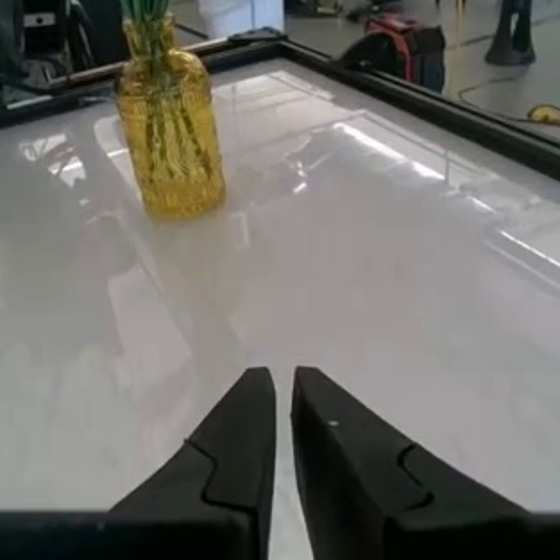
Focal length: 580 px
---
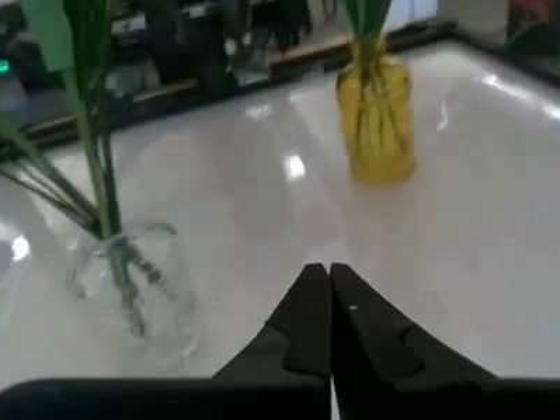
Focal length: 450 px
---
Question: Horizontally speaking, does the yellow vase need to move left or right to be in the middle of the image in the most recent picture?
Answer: left

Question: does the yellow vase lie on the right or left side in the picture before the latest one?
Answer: left

